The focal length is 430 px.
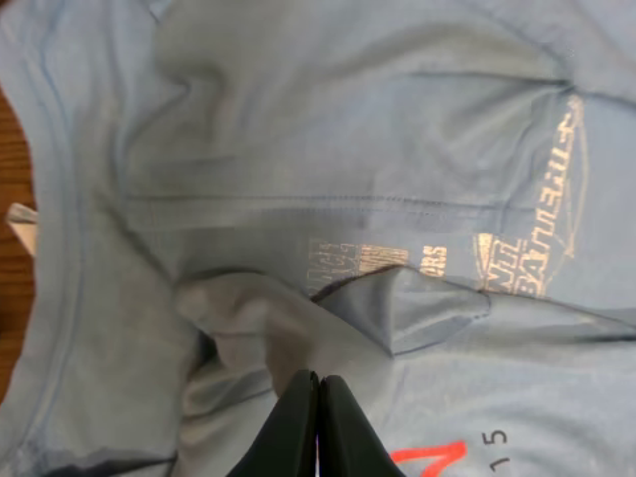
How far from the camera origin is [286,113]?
20.0 cm

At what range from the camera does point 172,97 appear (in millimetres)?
196

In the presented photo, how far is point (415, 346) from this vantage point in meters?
0.231

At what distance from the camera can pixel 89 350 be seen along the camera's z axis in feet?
0.727

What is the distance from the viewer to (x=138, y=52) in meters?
0.190

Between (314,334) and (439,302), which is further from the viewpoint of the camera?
(439,302)

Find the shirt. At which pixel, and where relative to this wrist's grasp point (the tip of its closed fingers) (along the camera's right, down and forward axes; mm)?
(358, 158), offset (20, -72, 111)

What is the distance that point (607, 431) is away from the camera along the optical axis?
25.1cm

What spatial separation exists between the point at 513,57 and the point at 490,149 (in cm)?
4.3

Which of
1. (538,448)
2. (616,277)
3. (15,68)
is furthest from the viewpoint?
(538,448)

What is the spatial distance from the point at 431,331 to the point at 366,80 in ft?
0.434

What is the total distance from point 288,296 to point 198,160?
0.076 meters

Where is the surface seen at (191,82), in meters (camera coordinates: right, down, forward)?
(-0.057, -0.070, 0.194)

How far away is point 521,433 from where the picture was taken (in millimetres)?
248

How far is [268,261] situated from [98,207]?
0.085 metres

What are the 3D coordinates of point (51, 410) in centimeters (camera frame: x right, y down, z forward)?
(-14.2, 9.1, 22.8)

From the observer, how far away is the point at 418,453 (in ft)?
0.812
